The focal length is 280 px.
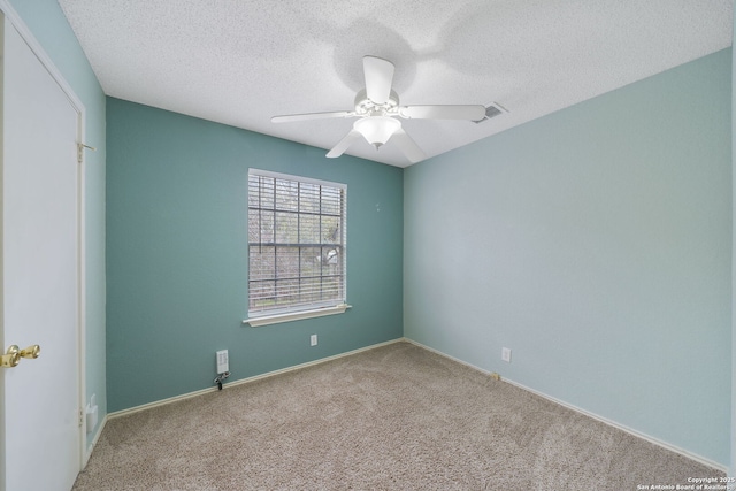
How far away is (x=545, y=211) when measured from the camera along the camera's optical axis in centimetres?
240

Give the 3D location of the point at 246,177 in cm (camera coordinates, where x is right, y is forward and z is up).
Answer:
(-113, 265, 63)

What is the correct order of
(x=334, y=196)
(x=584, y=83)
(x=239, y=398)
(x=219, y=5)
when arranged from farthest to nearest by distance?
(x=334, y=196)
(x=239, y=398)
(x=584, y=83)
(x=219, y=5)

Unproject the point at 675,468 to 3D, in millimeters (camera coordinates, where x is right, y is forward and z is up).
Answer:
(1765, 1628, -1280)

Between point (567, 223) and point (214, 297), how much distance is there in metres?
3.02

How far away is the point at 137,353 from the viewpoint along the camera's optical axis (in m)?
2.18

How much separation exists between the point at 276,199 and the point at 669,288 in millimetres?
3131

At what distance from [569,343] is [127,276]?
11.4ft

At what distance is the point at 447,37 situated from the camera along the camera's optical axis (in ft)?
4.91

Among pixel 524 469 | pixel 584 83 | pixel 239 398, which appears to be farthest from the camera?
pixel 239 398

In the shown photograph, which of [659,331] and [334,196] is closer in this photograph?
[659,331]

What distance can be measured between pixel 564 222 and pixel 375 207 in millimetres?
1991

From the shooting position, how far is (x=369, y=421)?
6.81 feet

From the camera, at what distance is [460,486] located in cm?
151

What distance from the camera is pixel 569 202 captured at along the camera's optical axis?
7.39 ft

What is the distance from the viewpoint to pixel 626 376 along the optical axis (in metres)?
1.97

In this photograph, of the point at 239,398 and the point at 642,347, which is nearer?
the point at 642,347

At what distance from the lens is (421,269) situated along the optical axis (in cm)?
362

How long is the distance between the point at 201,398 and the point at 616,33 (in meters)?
3.70

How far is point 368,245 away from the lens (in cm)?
352

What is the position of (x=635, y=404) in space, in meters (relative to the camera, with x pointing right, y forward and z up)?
(1.82, 1.93, -1.08)

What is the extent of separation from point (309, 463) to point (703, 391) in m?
2.37

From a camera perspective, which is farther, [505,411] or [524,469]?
[505,411]
